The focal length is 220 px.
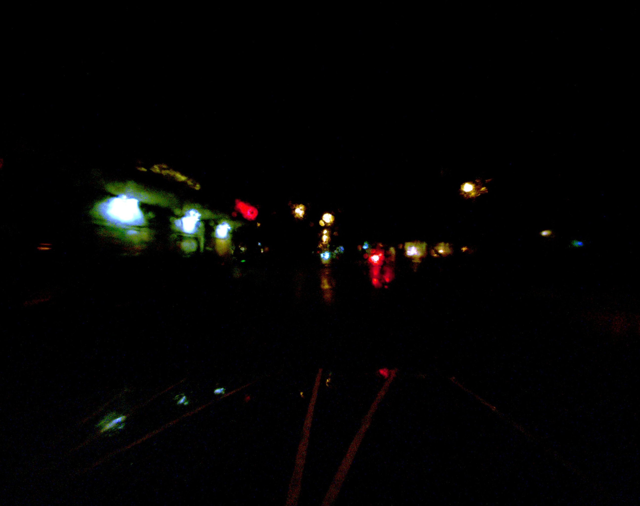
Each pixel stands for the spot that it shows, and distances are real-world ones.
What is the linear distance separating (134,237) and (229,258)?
341 inches

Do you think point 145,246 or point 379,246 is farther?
point 379,246

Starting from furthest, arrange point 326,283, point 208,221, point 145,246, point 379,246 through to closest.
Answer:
point 379,246 → point 208,221 → point 326,283 → point 145,246

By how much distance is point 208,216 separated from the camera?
1199cm

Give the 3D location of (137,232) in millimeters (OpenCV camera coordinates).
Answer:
(-7104, -903, 8684)

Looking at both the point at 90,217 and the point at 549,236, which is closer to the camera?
the point at 90,217

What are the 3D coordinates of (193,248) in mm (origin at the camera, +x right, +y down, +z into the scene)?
(-7085, -383, 12509)

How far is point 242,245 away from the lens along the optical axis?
5338cm

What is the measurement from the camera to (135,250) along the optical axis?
8.62m

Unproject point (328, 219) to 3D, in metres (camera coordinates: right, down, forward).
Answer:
(1.66, -8.01, 49.37)

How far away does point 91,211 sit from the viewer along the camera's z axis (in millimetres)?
7003

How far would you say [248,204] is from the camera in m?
37.8

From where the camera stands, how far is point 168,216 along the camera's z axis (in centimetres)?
1046

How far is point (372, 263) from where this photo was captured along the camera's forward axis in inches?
1016

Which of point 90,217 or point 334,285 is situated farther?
point 334,285

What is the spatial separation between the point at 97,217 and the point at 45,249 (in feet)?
5.19

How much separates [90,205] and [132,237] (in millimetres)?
1759

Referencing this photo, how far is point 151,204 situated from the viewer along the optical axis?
873 centimetres

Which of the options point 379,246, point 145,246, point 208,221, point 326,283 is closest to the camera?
point 145,246

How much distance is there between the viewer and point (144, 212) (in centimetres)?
909

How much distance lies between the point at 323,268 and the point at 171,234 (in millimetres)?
13583

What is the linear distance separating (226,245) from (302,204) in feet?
103

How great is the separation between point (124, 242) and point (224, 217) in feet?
16.4
